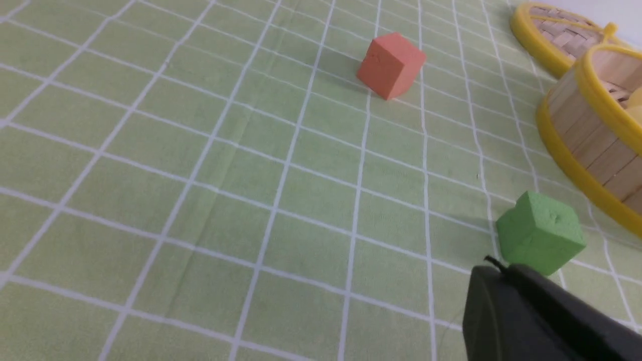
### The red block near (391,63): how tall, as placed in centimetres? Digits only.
3

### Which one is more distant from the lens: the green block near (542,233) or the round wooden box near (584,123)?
round wooden box

